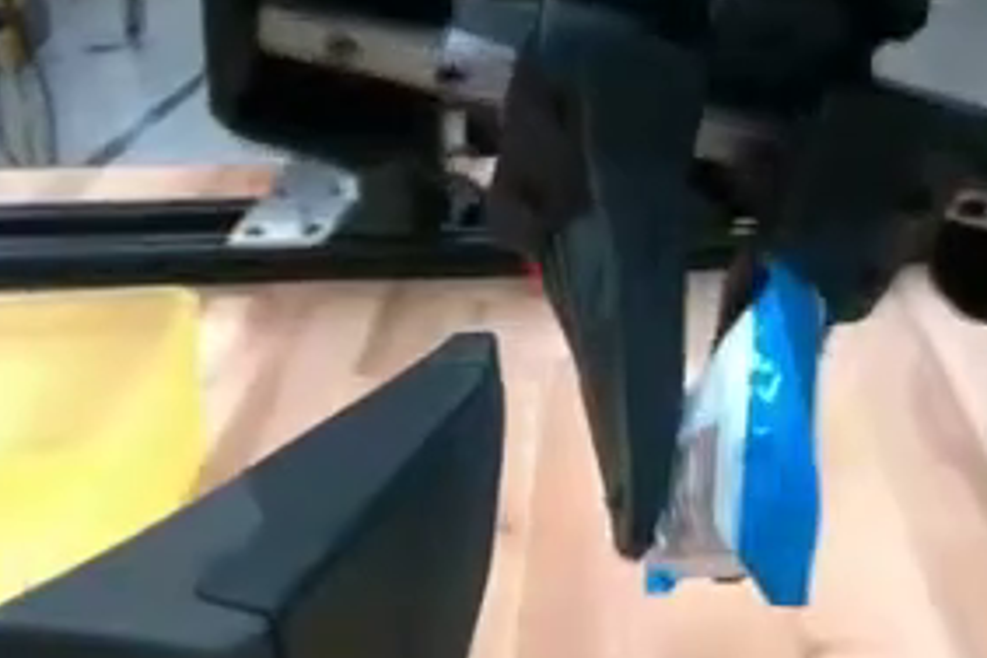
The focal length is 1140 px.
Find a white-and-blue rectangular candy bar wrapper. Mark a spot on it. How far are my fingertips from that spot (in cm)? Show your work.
Where the fingertips would meet: at (762, 380), depth ~ 11.0 cm
White-and-blue rectangular candy bar wrapper: at (736, 533), depth ~ 14.8 cm
Forward = object depth - fingertip depth = 14.8 - 11.0 = 3.8 cm
Right of the fingertips ~ 0.0 cm
Down from the fingertips ~ 2.7 cm
Distance = sqrt(forward**2 + right**2 + down**2) = sqrt(3.8**2 + 0.0**2 + 2.7**2) = 4.7 cm
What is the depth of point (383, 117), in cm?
22.0
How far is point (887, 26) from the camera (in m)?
0.202
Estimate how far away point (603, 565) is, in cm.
38.5
